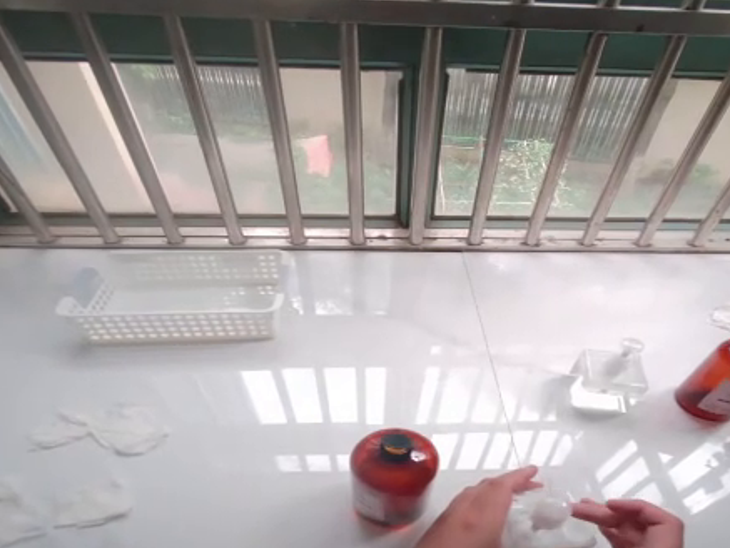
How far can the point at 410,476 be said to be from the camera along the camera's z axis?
0.394 meters

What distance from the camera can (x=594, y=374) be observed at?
0.546 meters

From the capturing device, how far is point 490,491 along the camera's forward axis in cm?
38.2

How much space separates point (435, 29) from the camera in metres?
0.646

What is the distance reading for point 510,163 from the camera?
4.192 metres

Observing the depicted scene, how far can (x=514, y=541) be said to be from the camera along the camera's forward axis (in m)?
0.418

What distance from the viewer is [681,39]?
25.32 inches

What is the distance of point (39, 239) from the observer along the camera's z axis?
911 millimetres

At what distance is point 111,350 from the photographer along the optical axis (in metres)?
0.697
